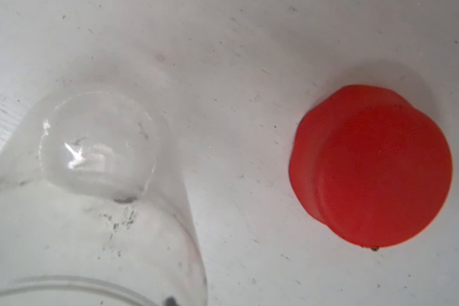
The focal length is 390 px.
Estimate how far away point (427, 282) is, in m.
0.222
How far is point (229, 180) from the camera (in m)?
0.205
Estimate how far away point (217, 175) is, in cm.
20.5
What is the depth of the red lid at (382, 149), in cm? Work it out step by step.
Real size: about 6.1 cm
Edge pixels: (327, 225), (412, 108)
Size in the image = sqrt((412 - 327)^2 + (225 - 108)^2) = 145 px
Distance = focal length * real size / size in the image = 390 * 6.1 / 145 = 16.4 cm
